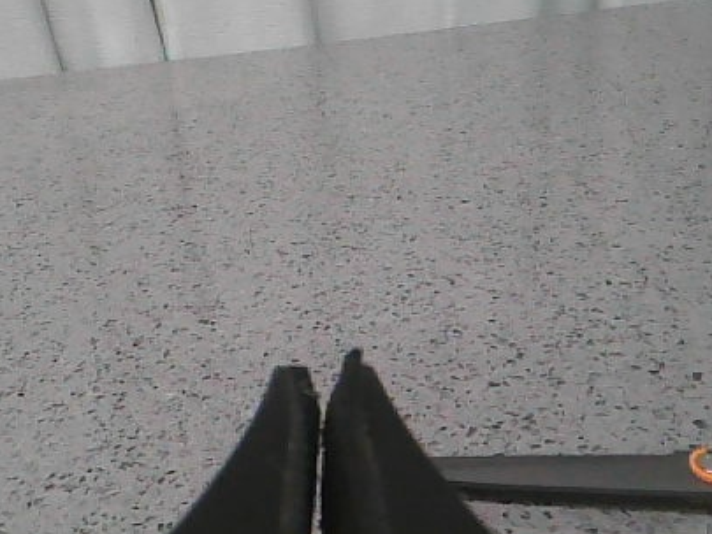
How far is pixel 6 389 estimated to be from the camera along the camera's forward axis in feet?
0.893

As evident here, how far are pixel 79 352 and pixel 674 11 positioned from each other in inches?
18.02

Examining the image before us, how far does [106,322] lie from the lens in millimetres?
302

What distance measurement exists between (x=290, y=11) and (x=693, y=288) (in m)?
0.367

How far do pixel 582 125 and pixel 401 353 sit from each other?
0.198 m

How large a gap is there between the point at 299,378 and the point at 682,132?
0.339m

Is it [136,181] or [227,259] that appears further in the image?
[136,181]

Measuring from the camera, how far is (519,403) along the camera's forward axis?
24.8 centimetres

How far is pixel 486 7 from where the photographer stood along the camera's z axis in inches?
22.89

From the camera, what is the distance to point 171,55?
57.5cm

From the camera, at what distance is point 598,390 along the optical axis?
0.249 metres

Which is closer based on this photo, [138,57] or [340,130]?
[340,130]

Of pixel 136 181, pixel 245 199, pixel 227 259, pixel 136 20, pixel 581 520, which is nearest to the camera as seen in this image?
pixel 581 520

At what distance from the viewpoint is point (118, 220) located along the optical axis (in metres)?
0.371

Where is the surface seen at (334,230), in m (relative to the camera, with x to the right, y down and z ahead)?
(-0.008, -0.014, 0.345)

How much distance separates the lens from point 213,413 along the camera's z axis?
254mm

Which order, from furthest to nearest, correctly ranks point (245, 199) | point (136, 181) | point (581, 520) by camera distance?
point (136, 181)
point (245, 199)
point (581, 520)

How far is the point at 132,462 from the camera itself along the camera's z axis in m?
0.239

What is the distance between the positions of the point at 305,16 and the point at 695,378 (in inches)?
16.01

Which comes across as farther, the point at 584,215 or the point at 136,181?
the point at 136,181

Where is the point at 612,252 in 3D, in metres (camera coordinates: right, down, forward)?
(0.091, -0.006, 0.313)

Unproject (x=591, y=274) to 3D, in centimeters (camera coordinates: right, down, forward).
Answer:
(8.0, 0.2, 30.1)

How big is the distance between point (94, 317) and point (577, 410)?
16.5cm
